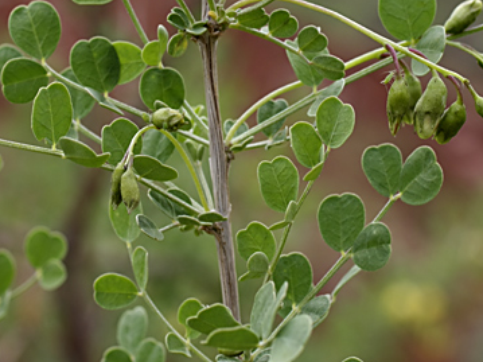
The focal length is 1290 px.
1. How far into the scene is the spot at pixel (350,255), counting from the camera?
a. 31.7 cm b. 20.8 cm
a.
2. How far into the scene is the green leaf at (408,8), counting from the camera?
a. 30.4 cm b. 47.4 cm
a.
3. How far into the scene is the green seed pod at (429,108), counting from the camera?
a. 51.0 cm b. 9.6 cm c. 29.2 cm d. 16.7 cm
c.
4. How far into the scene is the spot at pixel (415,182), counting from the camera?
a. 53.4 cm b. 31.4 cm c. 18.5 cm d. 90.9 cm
b.
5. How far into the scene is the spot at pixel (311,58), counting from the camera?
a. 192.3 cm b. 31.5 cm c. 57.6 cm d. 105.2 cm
b.
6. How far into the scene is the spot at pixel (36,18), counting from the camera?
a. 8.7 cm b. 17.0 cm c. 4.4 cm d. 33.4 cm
d.
